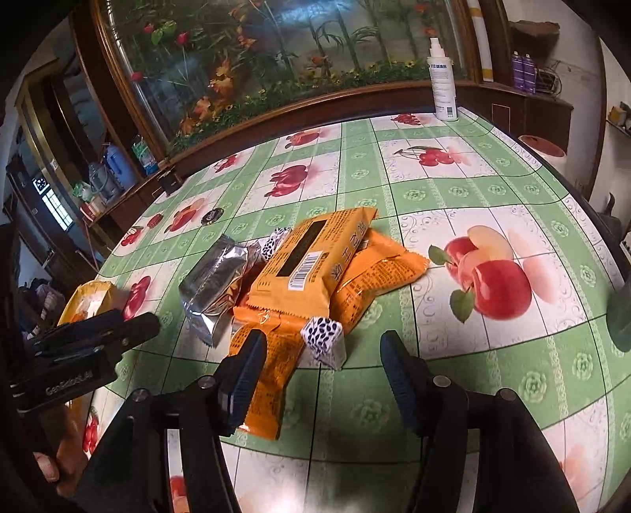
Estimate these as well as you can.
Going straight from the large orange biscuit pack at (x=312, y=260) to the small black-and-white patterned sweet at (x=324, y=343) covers 58 millimeters.
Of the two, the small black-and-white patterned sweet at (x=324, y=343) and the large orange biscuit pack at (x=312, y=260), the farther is the large orange biscuit pack.
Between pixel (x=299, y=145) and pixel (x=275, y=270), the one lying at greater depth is pixel (x=299, y=145).
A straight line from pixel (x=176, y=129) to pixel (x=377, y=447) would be 1611 millimeters long.
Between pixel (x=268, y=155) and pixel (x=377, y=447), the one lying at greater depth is pixel (x=268, y=155).
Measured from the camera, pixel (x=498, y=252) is 155 millimeters away.
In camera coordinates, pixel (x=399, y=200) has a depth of 227 millimeters.
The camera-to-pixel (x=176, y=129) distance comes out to 1062 millimeters.
